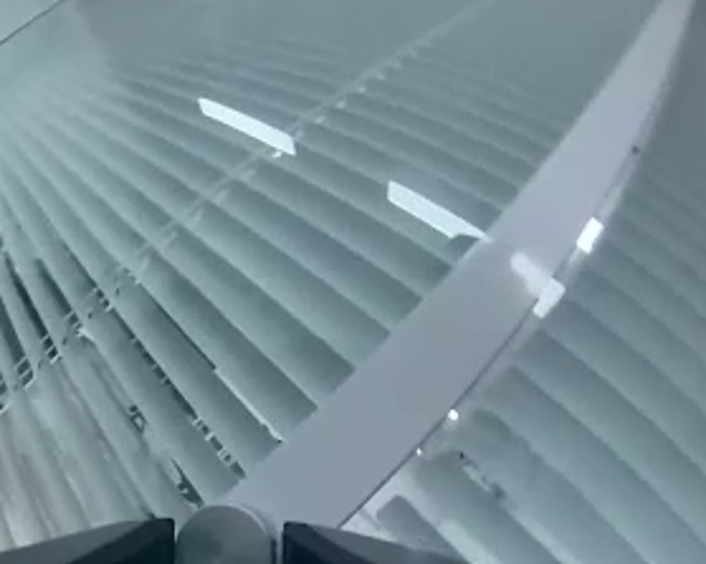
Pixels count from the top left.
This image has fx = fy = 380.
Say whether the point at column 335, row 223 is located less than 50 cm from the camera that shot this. yes
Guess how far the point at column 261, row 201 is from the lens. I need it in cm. Somewhere near 21.2 cm.
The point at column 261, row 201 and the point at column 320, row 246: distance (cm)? Around 4.8 cm.
